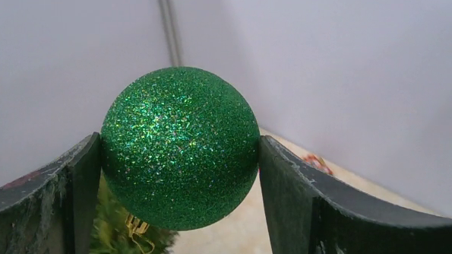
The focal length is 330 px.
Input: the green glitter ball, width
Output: 64 millimeters
